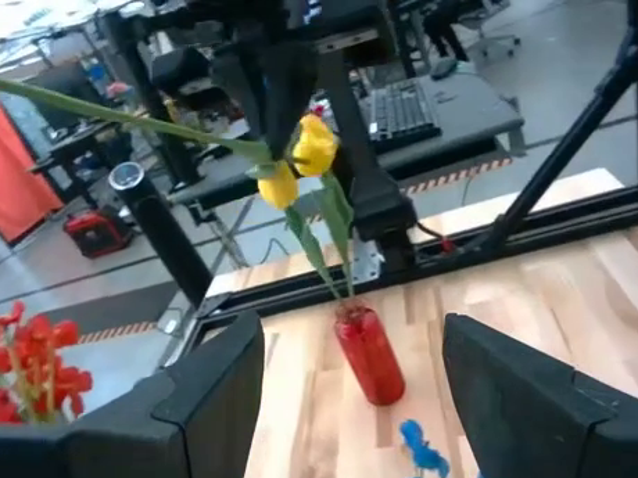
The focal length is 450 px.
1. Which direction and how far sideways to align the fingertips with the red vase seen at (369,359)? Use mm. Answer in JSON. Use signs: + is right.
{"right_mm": 49}
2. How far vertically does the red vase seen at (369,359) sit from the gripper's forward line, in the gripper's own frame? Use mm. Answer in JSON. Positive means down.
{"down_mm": 224}
